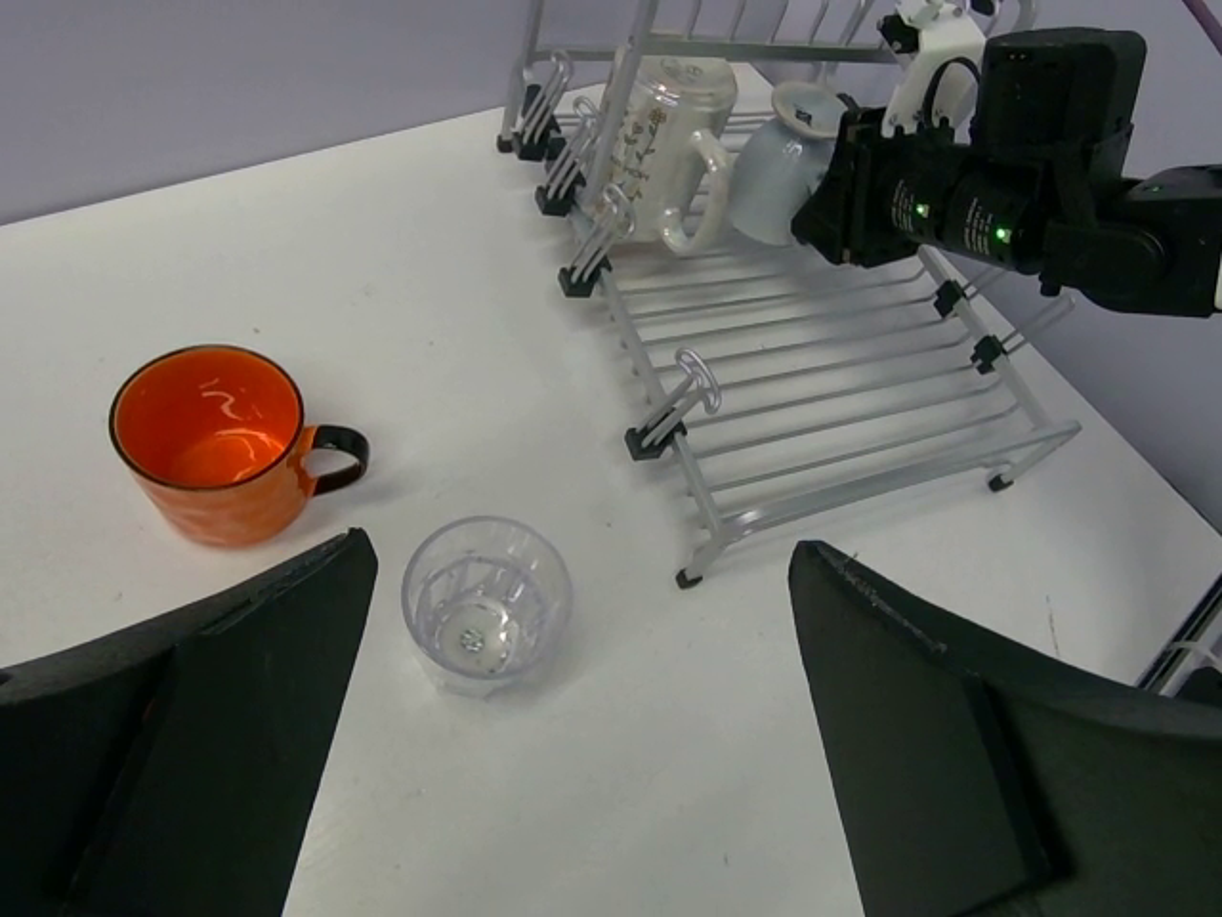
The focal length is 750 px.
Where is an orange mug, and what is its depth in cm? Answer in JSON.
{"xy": [210, 430], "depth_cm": 43.6}
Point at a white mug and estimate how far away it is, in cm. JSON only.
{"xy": [680, 104], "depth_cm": 47.9}
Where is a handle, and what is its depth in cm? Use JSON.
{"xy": [701, 142], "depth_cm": 49.2}
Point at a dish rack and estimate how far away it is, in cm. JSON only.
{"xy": [812, 386], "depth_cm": 61.2}
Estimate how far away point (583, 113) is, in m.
0.502
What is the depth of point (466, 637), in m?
0.423
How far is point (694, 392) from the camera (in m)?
0.440
